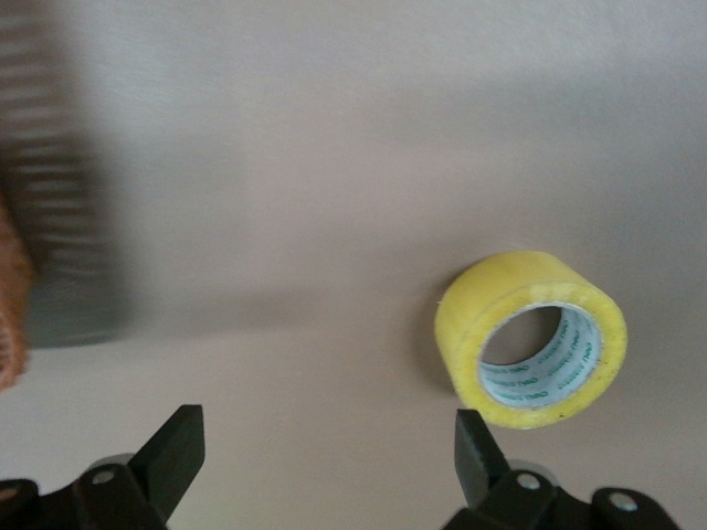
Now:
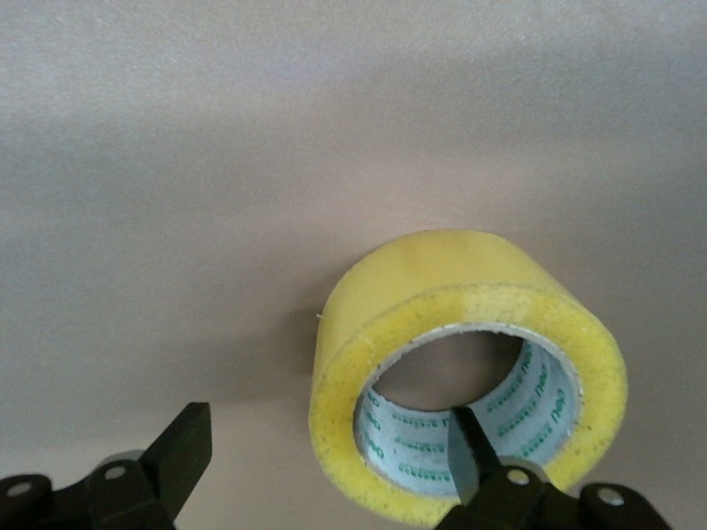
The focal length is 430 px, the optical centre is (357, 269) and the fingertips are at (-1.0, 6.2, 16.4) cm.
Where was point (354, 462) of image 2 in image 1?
[481, 396]
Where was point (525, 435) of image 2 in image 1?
[566, 373]
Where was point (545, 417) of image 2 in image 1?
[578, 361]
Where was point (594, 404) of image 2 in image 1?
[609, 349]
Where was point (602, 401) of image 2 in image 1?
[613, 347]
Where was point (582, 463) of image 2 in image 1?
[601, 385]
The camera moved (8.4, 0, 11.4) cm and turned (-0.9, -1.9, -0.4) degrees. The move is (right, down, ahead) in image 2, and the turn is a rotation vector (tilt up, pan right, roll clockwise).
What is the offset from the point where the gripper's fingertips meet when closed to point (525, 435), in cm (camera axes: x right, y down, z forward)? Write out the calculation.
In image 1: (566, 373)
Lens distortion: small
With the camera's turn undone = (566, 373) rotated by (0.9, 1.9, 0.4) degrees = (582, 369)
Disparity in y = 369 − 435 = -66 px
Pixels from centre = 369 − 269 = 100 px
Depth = (focal length × move down − pixels from centre × move ahead) / disparity = (430 × 0 − 100 × 11.4) / (-66) = (0 − 1140) / (-66) = -1140 / (-66) = 17.3 cm
Right of the camera = (x − centre x) × depth / focal length = (525 − 357) × 17.3 / 430 = 6.8 cm
Down from the camera = (y − centre y) × depth / focal length = (435 − 269) × 17.3 / 430 = 6.7 cm
From the fingertips = (right, down, depth) − fingertips = (6.8, 6.7, 17.3) − (-1.0, 6.2, 16.4) = (7.8, 0.5, 0.9) cm
Would the fingertips close on that exact spot? no
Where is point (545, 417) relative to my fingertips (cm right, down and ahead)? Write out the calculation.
In image 1: (578, 361)
Lens distortion: small
With the camera's turn undone = (578, 361) rotated by (0.9, 1.9, 0.4) degrees = (595, 357)
Disparity in y = 357 − 417 = -60 px
Pixels from centre = 357 − 269 = 88 px
Depth = (focal length × move down − pixels from centre × move ahead) / disparity = (430 × 0 − 88 × 11.4) / (-60) = (0 − 1003.2) / (-60) = -1003.2 / (-60) = 16.7 cm
Right of the camera = (x − centre x) × depth / focal length = (545 − 357) × 16.7 / 430 = 7.3 cm
Down from the camera = (y − centre y) × depth / focal length = (417 − 269) × 16.7 / 430 = 5.7 cm
From the fingertips = (right, down, depth) − fingertips = (7.3, 5.7, 16.7) − (-1.0, 6.2, 16.4) = (8.3, -0.5, 0.3) cm
Would the fingertips close on that exact spot? no
